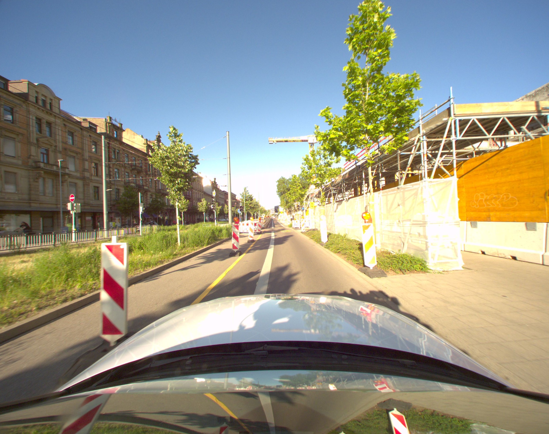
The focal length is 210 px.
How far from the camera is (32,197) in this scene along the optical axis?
82.4 ft

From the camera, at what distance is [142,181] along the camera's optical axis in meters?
46.8

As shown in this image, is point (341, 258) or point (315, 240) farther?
point (315, 240)

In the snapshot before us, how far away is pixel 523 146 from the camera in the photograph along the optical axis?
5211 millimetres

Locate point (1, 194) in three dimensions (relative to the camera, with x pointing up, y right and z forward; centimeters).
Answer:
(229, -3020, 2239)

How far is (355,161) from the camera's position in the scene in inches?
300

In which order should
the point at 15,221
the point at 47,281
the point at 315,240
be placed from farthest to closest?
the point at 15,221, the point at 315,240, the point at 47,281

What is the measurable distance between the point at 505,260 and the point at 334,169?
11.1 meters

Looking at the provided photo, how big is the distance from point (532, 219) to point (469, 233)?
172cm

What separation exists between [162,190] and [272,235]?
46.1m

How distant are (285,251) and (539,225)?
739 cm

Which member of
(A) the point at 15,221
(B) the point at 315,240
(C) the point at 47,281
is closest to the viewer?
(C) the point at 47,281

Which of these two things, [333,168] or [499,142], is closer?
[499,142]

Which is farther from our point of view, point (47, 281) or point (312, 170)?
point (312, 170)

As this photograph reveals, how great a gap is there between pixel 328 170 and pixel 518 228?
1100 cm

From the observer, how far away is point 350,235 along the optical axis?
36.4ft

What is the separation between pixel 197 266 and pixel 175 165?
5706mm

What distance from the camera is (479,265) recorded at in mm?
5083

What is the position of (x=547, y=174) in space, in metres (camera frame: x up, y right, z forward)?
(0.96, 6.29, 4.80)

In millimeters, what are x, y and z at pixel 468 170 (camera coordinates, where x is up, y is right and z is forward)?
(1464, 6237, 6748)

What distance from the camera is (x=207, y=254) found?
8765 millimetres

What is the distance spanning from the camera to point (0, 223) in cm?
2227

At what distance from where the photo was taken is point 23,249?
434 inches
